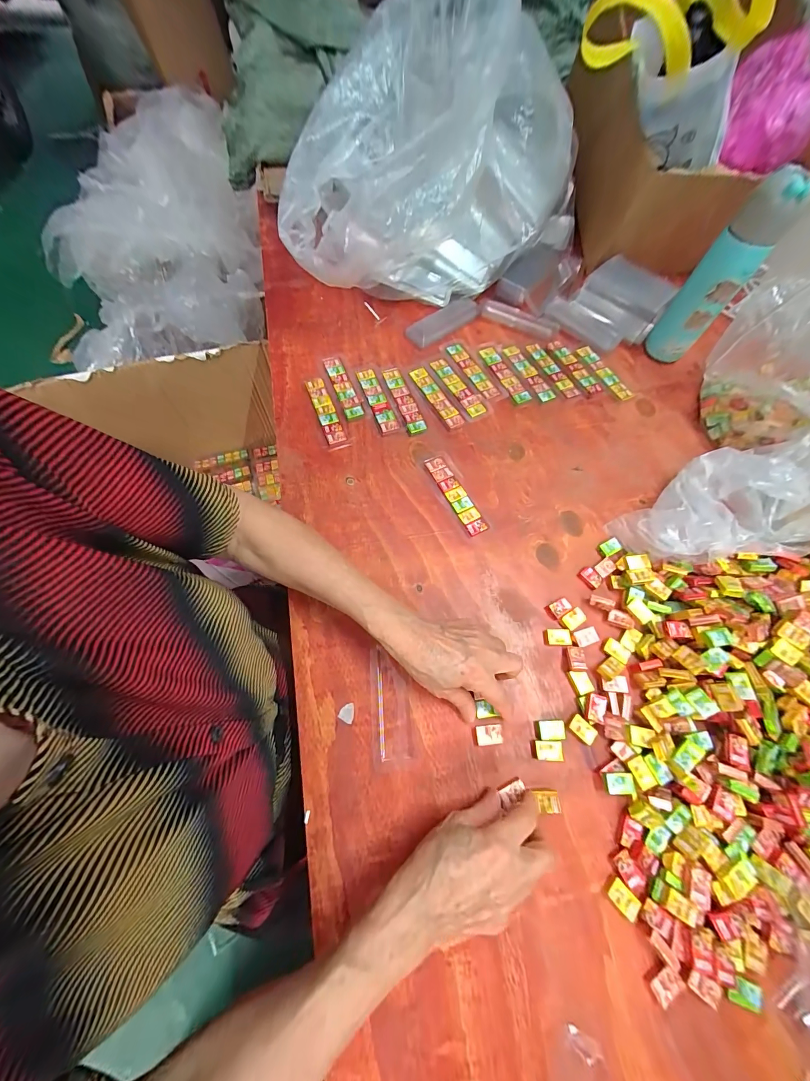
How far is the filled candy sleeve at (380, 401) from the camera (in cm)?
51.0
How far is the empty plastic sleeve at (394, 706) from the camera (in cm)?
36.0
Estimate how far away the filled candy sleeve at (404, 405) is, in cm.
51.1
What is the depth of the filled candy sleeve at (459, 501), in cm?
45.7
